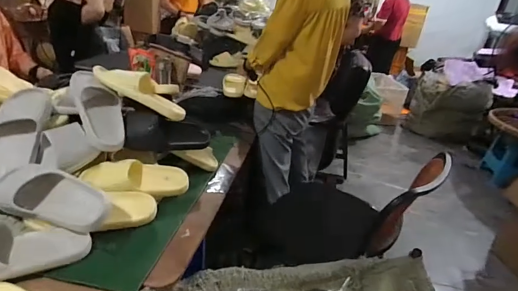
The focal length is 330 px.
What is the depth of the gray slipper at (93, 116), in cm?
85.5
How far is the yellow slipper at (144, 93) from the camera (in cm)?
88.1
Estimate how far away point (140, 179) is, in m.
0.781
